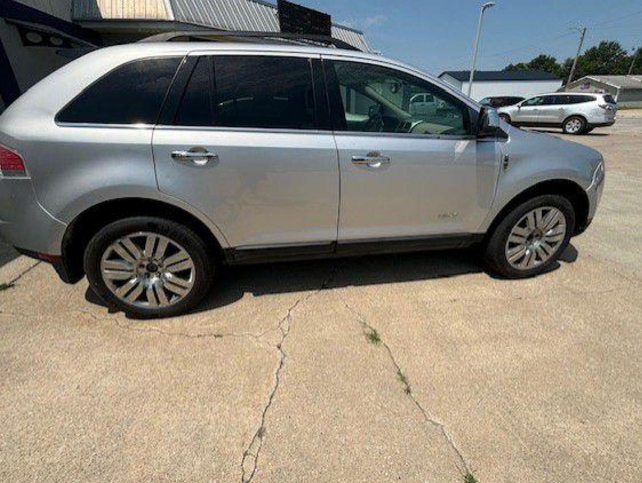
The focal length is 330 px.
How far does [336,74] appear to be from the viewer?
2347 millimetres

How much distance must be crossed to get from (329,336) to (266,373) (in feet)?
1.72

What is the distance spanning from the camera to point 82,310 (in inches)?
103

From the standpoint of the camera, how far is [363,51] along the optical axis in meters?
2.52

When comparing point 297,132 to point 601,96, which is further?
point 601,96

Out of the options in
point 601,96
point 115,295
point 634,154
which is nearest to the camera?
point 115,295

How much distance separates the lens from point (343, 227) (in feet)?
8.34

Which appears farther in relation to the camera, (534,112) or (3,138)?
(534,112)

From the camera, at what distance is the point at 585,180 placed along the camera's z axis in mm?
2880

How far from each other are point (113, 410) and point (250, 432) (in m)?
0.77

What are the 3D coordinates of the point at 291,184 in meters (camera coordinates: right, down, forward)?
(-0.21, -0.40, 2.30)

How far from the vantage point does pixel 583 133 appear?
44.8 feet

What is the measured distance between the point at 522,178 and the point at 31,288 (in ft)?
14.0

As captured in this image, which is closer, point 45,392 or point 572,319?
point 45,392

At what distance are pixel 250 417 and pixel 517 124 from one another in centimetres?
1750

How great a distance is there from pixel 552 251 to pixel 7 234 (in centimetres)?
431

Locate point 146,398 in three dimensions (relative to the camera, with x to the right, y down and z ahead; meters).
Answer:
(-0.99, 0.88, 1.90)

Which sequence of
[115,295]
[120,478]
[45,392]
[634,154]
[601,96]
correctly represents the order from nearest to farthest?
[120,478], [45,392], [115,295], [634,154], [601,96]

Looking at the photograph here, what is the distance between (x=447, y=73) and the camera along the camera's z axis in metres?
53.6

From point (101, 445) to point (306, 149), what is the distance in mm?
1988

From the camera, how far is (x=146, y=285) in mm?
2443

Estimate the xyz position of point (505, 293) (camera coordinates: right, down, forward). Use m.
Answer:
(1.59, 0.44, 2.89)

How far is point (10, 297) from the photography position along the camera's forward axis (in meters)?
2.75
